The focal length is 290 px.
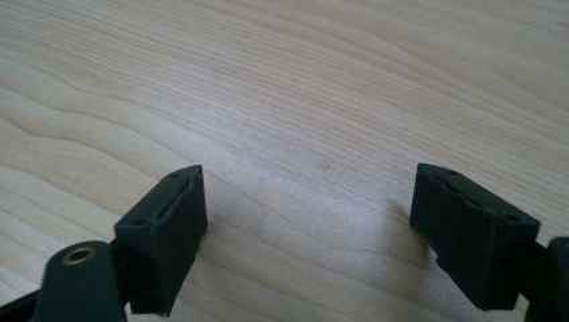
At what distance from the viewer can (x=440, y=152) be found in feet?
0.391

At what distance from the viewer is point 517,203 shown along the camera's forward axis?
0.354 ft

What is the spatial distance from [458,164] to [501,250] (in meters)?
0.064

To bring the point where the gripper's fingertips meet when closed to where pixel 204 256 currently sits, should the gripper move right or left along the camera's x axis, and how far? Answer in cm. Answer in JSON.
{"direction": "left", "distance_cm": 3.6}

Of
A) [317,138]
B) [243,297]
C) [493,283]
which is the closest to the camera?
[493,283]

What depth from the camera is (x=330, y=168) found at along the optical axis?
11.5 cm

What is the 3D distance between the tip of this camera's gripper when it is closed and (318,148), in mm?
15

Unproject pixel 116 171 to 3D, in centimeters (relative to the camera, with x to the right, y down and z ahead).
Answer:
(-6.7, 0.4, 11.5)

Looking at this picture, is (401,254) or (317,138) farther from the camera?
(317,138)

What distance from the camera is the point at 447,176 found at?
78 mm

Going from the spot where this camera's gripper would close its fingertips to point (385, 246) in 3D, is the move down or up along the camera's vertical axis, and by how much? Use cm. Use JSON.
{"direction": "down", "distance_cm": 2.3}

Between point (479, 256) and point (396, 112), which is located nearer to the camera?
point (479, 256)

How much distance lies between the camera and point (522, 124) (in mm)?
126

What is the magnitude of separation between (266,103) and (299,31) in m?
0.053

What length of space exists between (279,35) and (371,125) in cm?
7.1

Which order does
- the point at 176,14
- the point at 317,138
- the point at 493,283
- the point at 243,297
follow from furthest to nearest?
the point at 176,14 → the point at 317,138 → the point at 243,297 → the point at 493,283

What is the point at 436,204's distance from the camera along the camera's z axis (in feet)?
0.253

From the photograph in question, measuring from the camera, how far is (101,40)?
153mm

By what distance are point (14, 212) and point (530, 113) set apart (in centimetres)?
21.4

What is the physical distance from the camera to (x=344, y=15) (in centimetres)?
16.3

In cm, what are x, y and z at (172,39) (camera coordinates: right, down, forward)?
(-5.9, -6.4, 15.4)

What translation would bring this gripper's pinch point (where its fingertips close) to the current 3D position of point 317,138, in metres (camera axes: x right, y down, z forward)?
(0.005, -0.016, 0.010)

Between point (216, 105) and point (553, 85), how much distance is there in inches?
6.22

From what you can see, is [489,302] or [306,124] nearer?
[489,302]

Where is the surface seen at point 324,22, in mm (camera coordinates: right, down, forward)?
(22, -77, 160)

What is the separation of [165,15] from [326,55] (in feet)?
0.310

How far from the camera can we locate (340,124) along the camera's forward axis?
12.6 cm
